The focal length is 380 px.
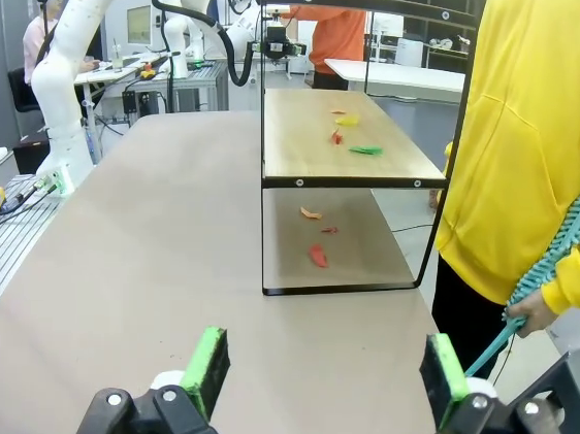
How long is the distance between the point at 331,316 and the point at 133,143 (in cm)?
88.2

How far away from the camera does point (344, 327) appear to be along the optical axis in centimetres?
39.4

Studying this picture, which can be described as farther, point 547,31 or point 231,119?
point 231,119

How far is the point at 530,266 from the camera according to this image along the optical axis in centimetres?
49.5

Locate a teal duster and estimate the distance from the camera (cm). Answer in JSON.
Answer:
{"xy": [550, 264], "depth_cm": 44.9}

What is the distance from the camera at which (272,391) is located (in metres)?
0.332

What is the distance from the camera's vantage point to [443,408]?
0.094m

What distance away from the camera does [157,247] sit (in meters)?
0.565

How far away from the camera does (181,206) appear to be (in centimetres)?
66.9

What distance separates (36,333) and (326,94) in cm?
58.7

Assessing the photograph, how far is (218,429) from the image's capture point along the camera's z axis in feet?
0.984

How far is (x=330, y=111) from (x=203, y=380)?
1.588ft

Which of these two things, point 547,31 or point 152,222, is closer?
point 547,31

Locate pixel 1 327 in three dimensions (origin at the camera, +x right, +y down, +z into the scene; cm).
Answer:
(-42.9, 16.0, 42.7)

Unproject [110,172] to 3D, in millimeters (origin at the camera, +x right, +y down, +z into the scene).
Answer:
(-449, -113, 872)

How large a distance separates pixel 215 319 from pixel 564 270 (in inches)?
18.03

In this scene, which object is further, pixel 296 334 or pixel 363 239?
pixel 363 239

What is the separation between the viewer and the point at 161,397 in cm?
8.9
